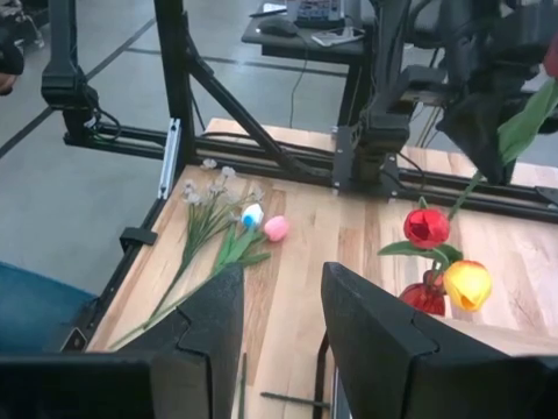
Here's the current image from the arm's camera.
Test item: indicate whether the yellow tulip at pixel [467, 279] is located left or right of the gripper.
Right
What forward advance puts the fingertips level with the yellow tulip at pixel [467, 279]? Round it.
Approx. 6 inches
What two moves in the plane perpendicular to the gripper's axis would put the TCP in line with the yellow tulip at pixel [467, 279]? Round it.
Right by 6 inches, down by 3 inches
